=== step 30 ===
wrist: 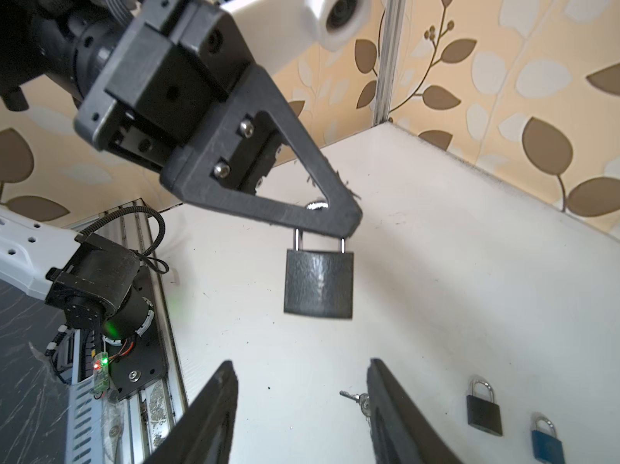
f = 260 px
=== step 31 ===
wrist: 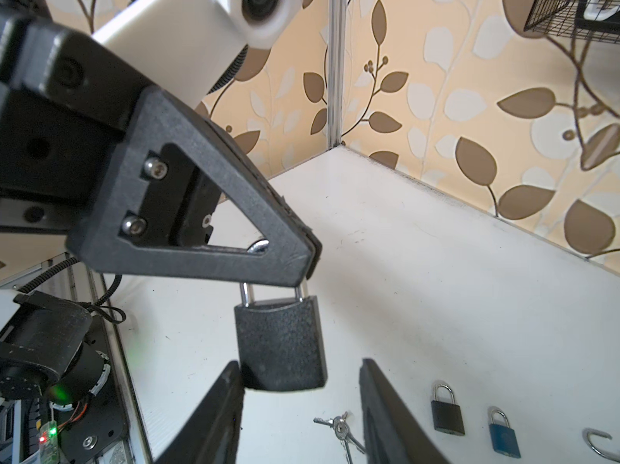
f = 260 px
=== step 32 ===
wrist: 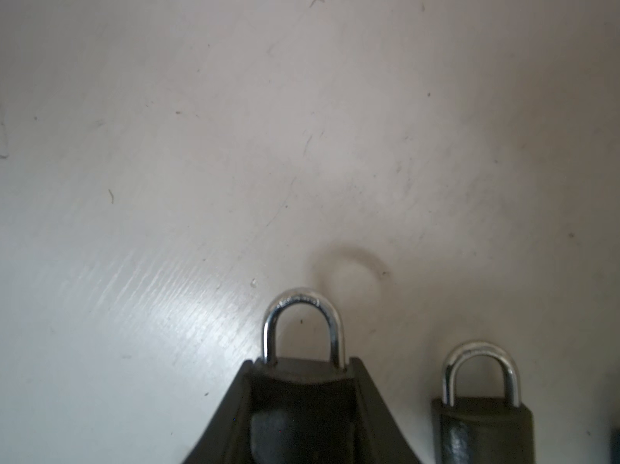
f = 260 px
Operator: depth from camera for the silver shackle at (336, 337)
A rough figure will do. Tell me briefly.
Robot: That's 9 centimetres.
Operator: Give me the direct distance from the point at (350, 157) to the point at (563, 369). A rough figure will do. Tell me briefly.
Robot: Roughly 11 centimetres in a straight line.
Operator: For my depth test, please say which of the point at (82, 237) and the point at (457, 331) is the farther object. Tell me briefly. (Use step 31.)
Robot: The point at (457, 331) sits farther back.
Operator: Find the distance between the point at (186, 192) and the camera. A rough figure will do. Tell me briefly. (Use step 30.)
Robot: Estimated at 11 centimetres.
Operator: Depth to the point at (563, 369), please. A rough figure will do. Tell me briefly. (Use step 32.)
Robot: Roughly 10 centimetres from the viewpoint.
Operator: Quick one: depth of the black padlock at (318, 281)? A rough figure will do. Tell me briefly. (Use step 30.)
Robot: The camera is 12 centimetres from the black padlock at (318, 281).
